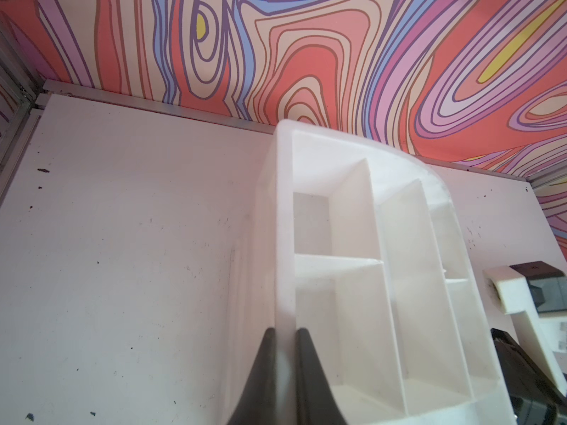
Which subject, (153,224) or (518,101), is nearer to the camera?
(153,224)

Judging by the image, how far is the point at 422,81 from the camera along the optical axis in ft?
1.387

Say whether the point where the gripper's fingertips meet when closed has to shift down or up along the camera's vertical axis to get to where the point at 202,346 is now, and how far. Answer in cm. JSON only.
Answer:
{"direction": "down", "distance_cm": 11.2}

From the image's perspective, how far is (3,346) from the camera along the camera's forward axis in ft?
0.844

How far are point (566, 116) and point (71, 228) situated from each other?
0.927m

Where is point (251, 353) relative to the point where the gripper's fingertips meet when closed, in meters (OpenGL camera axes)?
(-0.019, -0.025, -0.038)

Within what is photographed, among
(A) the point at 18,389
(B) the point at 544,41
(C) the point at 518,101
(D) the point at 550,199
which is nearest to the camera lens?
(A) the point at 18,389

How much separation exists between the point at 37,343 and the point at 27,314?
33 mm

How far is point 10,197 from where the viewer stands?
305 mm

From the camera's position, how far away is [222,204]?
0.384m

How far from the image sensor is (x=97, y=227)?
1.055 ft

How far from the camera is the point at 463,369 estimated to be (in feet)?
0.520

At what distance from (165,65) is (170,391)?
1.428 ft

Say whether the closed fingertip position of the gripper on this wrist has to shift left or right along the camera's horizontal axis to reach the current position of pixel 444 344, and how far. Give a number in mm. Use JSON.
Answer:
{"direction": "right", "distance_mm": 113}

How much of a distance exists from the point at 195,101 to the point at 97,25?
15.5 cm

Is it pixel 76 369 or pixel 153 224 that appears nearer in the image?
pixel 76 369

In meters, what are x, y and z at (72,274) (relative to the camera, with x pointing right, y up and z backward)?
(-0.261, -0.072, -0.296)

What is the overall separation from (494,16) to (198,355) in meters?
0.597

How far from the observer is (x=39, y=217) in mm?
307

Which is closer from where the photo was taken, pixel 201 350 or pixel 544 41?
pixel 201 350

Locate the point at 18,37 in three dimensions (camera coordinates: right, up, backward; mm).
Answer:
(-378, 234, -338)

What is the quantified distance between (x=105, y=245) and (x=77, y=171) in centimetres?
11.5

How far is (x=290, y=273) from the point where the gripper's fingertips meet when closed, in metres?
0.026

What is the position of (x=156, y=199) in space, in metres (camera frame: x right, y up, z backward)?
(-0.190, 0.018, -0.357)

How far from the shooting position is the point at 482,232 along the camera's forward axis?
538 mm

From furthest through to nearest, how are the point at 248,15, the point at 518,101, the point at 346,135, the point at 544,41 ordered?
the point at 518,101
the point at 544,41
the point at 248,15
the point at 346,135

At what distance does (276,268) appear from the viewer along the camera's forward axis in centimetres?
10.5
